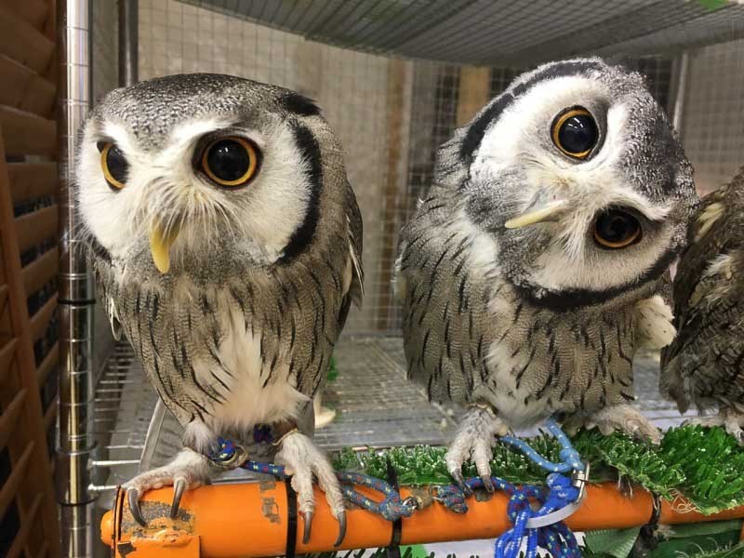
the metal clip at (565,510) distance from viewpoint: 265 mm
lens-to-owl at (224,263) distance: 243 mm
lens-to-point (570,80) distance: 252 mm
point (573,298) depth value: 272 mm
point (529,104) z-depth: 257 mm
